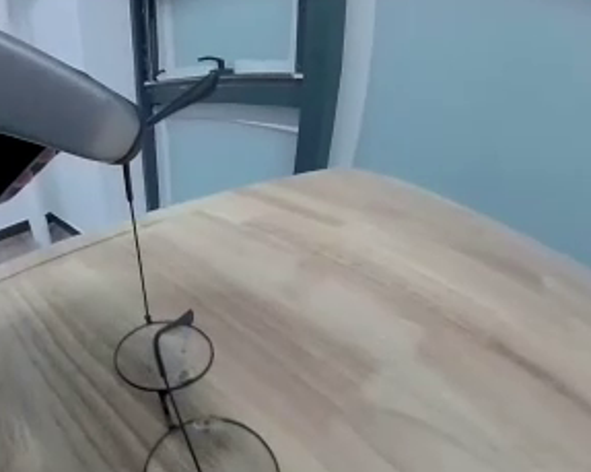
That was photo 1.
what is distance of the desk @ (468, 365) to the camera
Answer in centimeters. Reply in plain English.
The depth of the desk @ (468, 365) is 18.8 centimetres.
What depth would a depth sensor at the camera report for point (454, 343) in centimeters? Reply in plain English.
The distance between the lens and point (454, 343) is 20.5 centimetres.
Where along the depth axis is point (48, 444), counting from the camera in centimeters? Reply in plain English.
The z-distance from the camera to point (48, 444) is 8.1 centimetres.
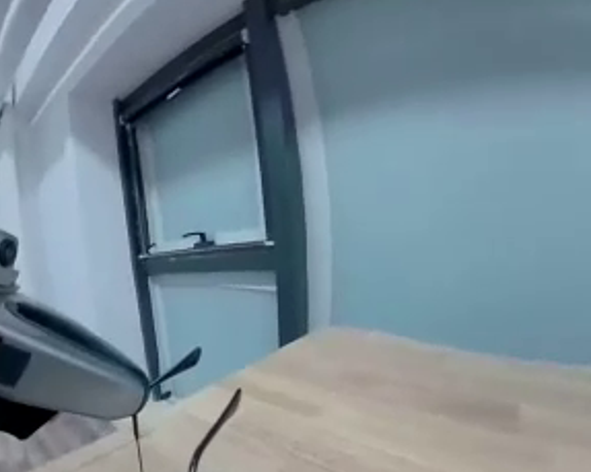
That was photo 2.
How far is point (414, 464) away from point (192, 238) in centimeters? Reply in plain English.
The distance from point (414, 464) to point (192, 238) is 127.0 centimetres.
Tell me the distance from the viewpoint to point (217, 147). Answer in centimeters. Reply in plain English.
The estimated depth of point (217, 147) from the camera is 130.0 centimetres.
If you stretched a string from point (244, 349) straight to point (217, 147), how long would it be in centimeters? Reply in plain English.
Measured point to point, point (244, 349) and point (217, 147) are 85.0 centimetres apart.
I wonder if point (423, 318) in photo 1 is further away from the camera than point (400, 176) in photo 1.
no
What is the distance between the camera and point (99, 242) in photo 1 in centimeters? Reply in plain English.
Point (99, 242) in photo 1 appears at a camera distance of 25.1 centimetres.
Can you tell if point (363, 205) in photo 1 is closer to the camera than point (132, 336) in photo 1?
no
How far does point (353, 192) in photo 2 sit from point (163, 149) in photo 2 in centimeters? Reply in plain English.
The Euclidean distance from point (163, 149) in photo 2 to point (353, 192) in photo 2 measures 95.9 centimetres.
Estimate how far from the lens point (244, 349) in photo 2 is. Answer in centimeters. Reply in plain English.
Relative to the camera, point (244, 349) in photo 2 sits at a depth of 124.4 centimetres.
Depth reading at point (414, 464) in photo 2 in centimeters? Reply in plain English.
From the lens, point (414, 464) in photo 2 is about 23.6 centimetres away.
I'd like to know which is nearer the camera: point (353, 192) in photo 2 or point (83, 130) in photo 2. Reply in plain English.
Of the two, point (353, 192) in photo 2 and point (83, 130) in photo 2, the one nearest the camera is point (353, 192) in photo 2.
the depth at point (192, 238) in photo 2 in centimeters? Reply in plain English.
The depth of point (192, 238) in photo 2 is 135.7 centimetres.
